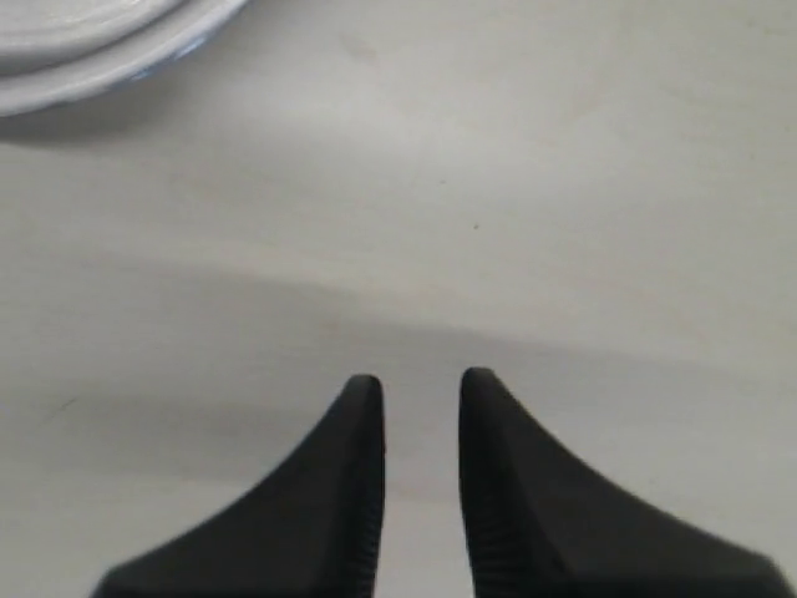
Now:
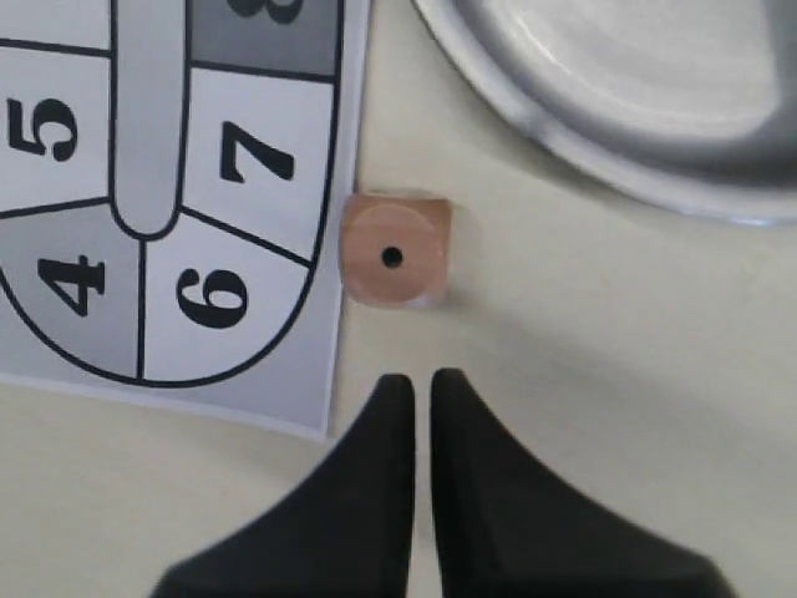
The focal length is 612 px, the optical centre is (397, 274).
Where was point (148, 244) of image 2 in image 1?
out of view
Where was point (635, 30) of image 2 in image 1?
out of view
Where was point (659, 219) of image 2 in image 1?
[47, 142]
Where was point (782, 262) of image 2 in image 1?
[191, 157]
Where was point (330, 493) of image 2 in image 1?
on the gripper
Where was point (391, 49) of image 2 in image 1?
out of view
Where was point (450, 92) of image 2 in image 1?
out of view
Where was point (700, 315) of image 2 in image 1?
[133, 232]
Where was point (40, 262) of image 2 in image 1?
out of view
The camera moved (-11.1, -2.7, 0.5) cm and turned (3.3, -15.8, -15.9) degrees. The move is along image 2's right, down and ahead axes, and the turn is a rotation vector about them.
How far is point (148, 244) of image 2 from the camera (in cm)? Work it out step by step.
In image 1: out of view, so can't triangulate
Estimated depth ≈ 19.8 cm
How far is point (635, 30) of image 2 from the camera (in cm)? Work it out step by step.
In image 1: out of view, so can't triangulate
Estimated depth ≈ 17.1 cm
